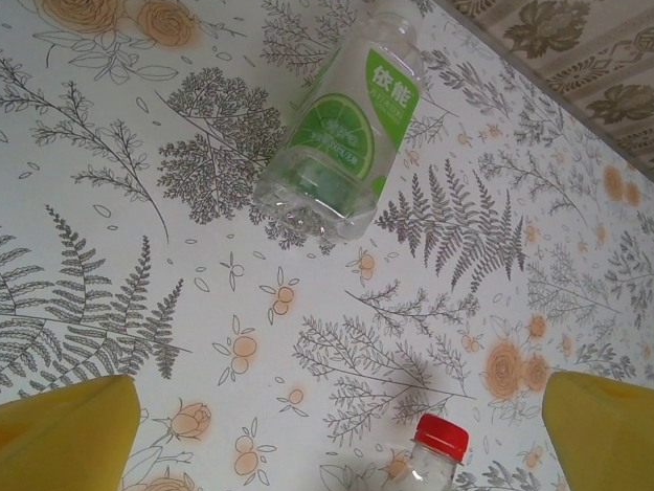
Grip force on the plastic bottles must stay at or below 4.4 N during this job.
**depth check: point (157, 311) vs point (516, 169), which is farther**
point (516, 169)

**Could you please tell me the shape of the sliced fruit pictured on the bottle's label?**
Round, like a disc

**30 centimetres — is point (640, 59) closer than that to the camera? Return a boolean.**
false

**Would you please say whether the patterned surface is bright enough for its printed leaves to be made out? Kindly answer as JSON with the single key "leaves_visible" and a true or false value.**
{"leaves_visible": true}

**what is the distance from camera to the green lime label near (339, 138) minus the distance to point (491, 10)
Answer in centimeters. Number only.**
-16.6

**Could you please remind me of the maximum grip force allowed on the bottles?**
4.4 N

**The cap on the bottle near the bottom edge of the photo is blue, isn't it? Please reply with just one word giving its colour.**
Red

